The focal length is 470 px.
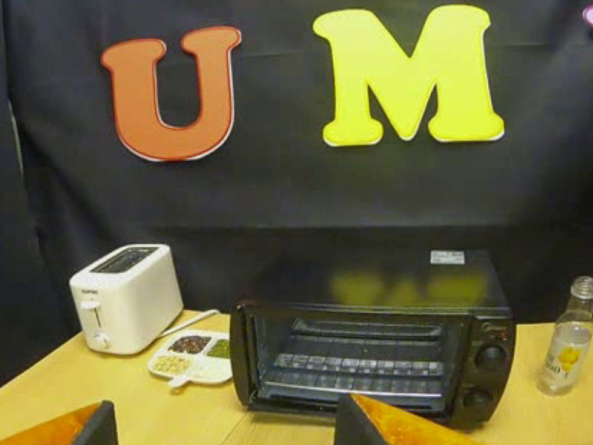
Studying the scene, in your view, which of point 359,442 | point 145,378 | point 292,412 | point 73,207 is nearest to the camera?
point 359,442

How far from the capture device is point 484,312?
0.45m

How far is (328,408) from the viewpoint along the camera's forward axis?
0.53 meters

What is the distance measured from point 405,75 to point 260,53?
0.28m

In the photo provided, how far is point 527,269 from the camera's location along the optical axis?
2.643ft

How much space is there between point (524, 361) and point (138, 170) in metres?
0.81

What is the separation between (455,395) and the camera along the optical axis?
18.68 inches

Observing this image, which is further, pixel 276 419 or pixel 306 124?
pixel 306 124

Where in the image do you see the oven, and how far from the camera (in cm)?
(376,335), 67.0 cm

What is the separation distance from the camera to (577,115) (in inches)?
28.77

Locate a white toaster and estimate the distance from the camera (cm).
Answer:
(127,297), 68.1 cm

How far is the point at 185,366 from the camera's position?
648mm

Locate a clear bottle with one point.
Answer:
(567,340)

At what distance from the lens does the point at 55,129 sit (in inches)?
34.63

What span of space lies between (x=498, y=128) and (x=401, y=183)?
22.2cm

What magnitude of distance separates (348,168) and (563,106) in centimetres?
44.5

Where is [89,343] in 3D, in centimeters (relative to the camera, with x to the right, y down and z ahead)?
(-34.2, 23.7, 69.3)

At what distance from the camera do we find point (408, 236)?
83.1 cm

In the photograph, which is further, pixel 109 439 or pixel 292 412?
pixel 292 412

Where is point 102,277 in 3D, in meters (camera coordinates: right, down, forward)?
(-0.306, 0.102, 0.678)

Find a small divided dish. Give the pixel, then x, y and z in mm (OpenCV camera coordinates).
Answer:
(194, 356), at (-153, 238, 671)
